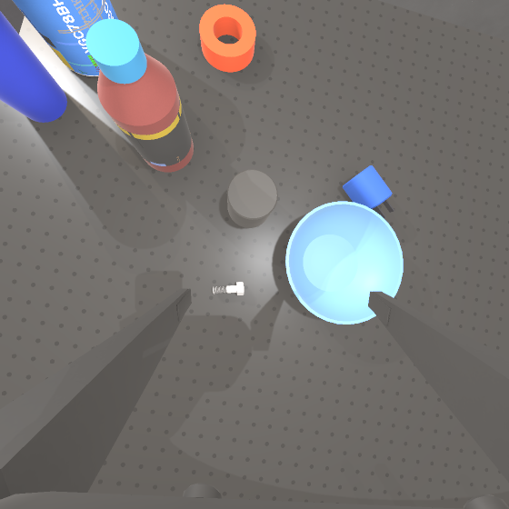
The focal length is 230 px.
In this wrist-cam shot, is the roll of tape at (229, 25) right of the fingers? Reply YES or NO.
NO.
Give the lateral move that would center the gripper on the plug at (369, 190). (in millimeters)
103mm to the right.
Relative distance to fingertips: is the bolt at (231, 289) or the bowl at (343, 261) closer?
The bolt.
